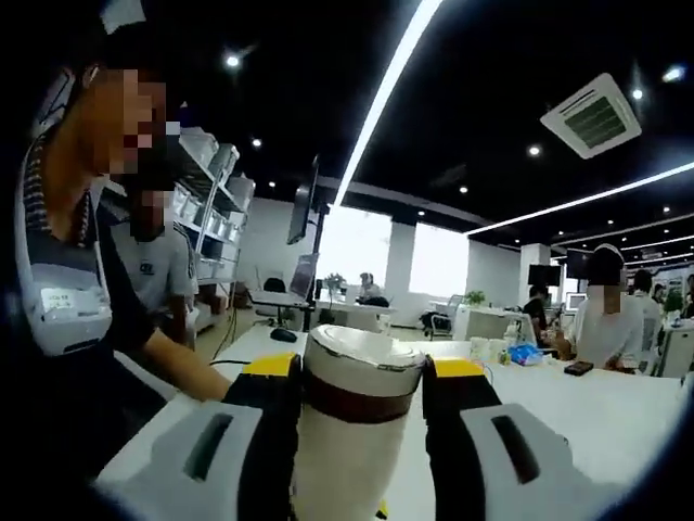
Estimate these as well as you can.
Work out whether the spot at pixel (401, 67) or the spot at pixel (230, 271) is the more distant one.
spot at pixel (230, 271)
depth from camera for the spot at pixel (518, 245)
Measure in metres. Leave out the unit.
5.09
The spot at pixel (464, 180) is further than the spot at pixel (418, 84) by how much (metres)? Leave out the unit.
1.59
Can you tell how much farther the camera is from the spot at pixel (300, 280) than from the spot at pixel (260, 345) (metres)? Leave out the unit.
0.51
